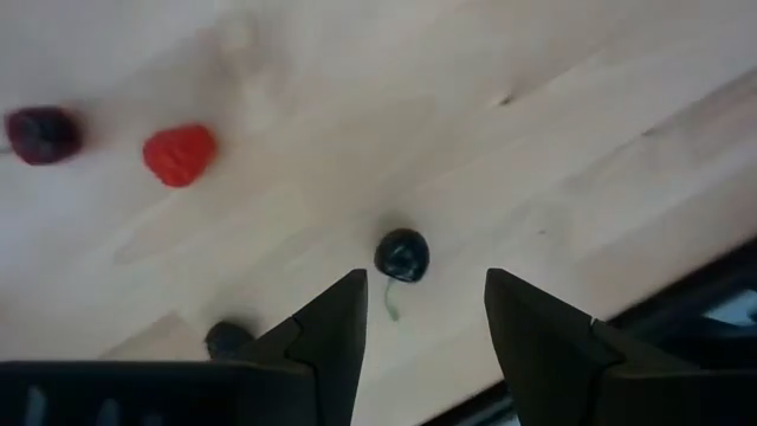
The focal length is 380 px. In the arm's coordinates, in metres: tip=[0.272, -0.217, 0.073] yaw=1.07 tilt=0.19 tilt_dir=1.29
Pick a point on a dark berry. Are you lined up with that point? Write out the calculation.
Dark berry: pixel (402, 256)
Where the gripper would land: (372, 206)
Offset right in the image ~ 0.013 m
Offset up in the image ~ -0.021 m
Image right, in the arm's axes = (cos(yaw), sin(yaw)) = (cos(1.07), sin(1.07)) = (0.480, 0.877)
Image up, in the arm's axes = (-sin(yaw), cos(yaw)) = (-0.877, 0.480)
Move = offset right * image right + offset up * image up = 0.013 * (0.480, 0.877) + (-0.021) * (-0.877, 0.480) = (0.025, 0.001) m
Target = tip + move = (0.272, -0.217) + (0.025, 0.001) = (0.297, -0.216) m
Distance to move = sqrt(0.025**2 + 0.001**2) = 0.025 m
Lined up (within 0.02 m)? 0.025 >= 0.02, so no
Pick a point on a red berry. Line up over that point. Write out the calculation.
Red berry: pixel (179, 154)
Where the gripper would land: (372, 206)
Offset right in the image ~ -0.083 m
Offset up in the image ~ 0.029 m
Image right, in the arm's axes = (cos(yaw), sin(yaw)) = (cos(1.07), sin(1.07)) = (0.480, 0.877)
Image up, in the arm's axes = (-sin(yaw), cos(yaw)) = (-0.877, 0.480)
Move = offset right * image right + offset up * image up = -0.083 * (0.480, 0.877) + 0.029 * (-0.877, 0.480) = (-0.065, -0.059) m
Target = tip + move = (0.272, -0.217) + (-0.065, -0.059) = (0.207, -0.276) m
Distance to move = sqrt((-0.065)**2 + (-0.059)**2) = 0.088 m
Lined up already (within 0.02 m)? 0.088 >= 0.02, so no
